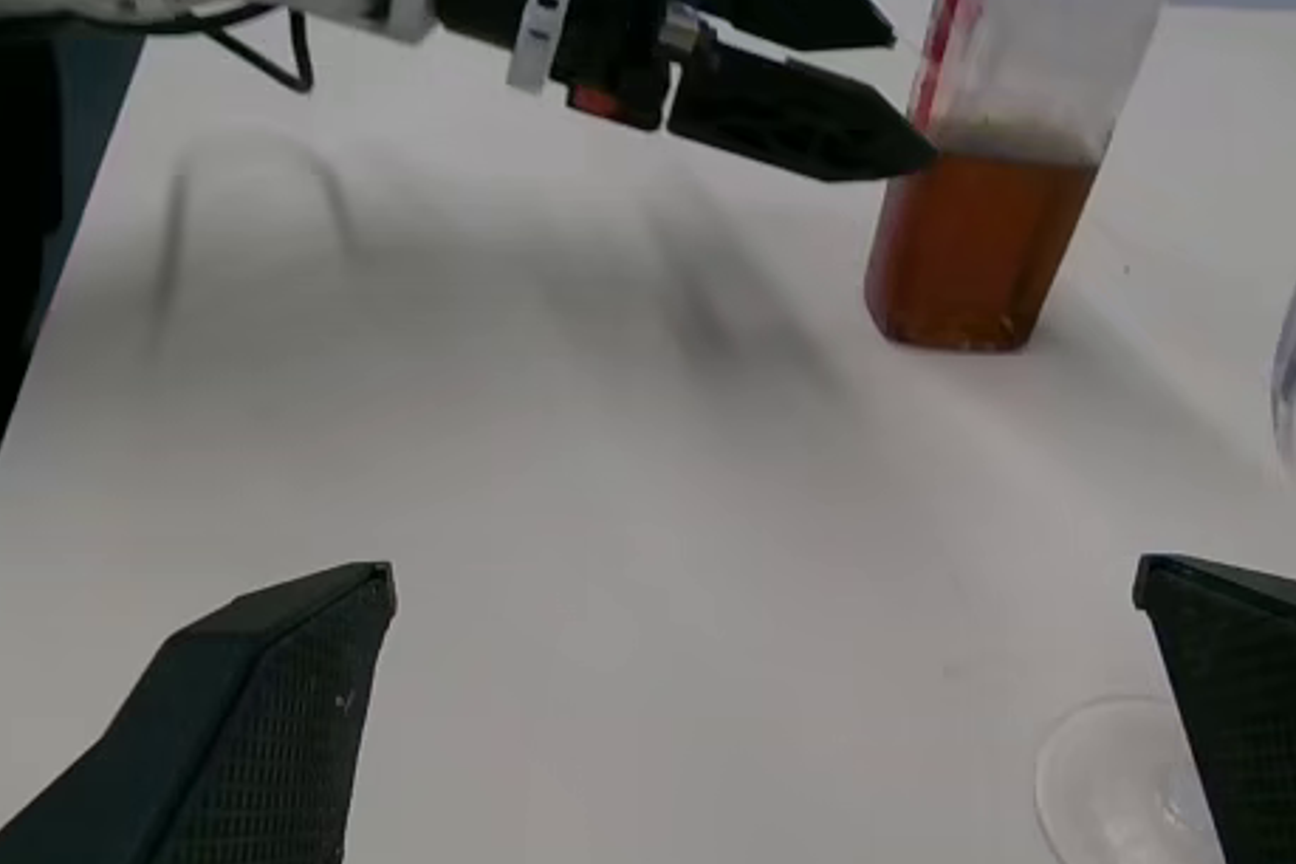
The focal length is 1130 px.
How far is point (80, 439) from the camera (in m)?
0.286
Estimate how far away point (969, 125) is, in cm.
31.2
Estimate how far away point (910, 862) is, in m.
0.219
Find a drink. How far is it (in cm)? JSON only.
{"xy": [975, 230], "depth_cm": 33.6}
